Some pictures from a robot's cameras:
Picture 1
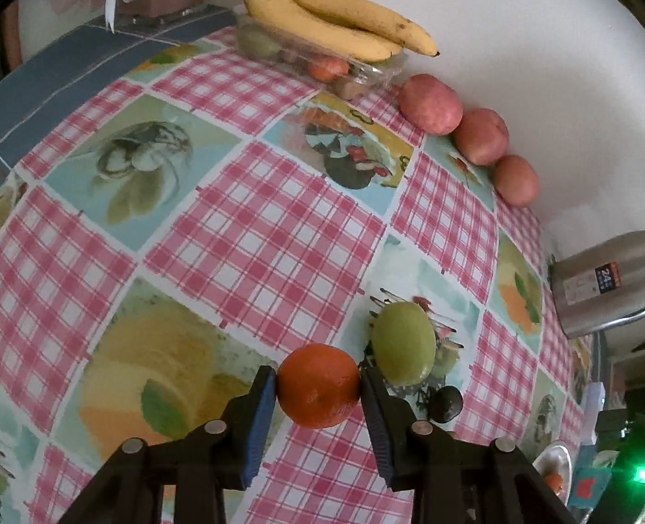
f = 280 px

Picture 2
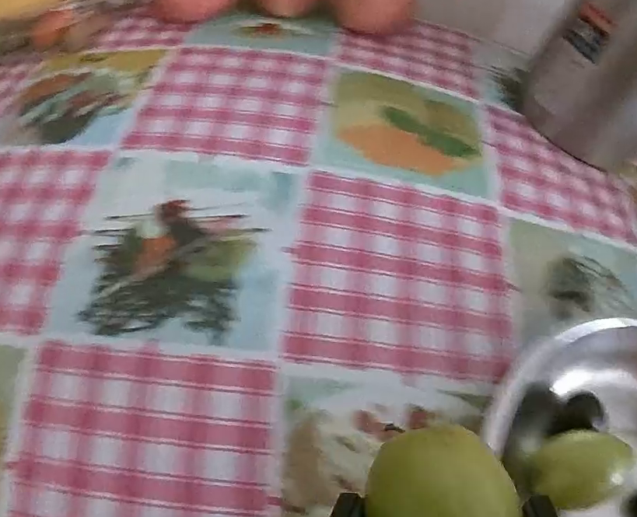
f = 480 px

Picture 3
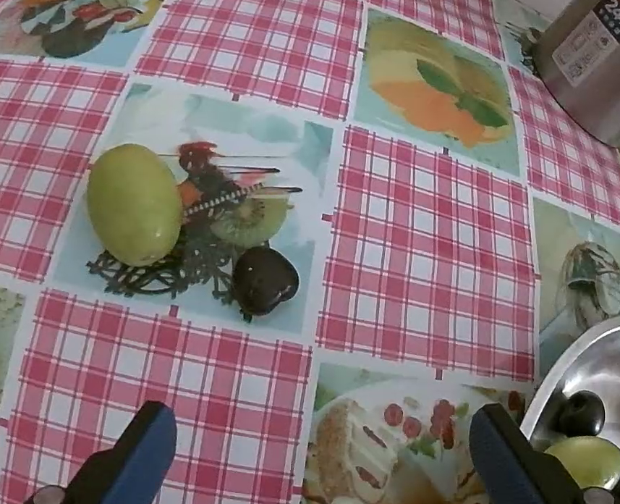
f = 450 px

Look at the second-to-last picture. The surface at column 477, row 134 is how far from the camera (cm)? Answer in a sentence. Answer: The surface at column 477, row 134 appears at a camera distance of 32.8 centimetres.
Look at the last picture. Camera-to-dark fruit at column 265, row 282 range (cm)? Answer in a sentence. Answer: Looking through the camera, the dark fruit at column 265, row 282 is about 17.2 centimetres away.
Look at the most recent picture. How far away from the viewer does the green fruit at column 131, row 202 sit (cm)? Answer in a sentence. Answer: The picture puts the green fruit at column 131, row 202 at a depth of 15.5 centimetres.
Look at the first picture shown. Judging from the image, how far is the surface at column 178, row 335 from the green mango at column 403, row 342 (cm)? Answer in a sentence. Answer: The Euclidean distance from the surface at column 178, row 335 to the green mango at column 403, row 342 measures 12.2 centimetres.
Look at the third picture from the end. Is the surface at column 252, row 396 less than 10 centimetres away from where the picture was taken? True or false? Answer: true
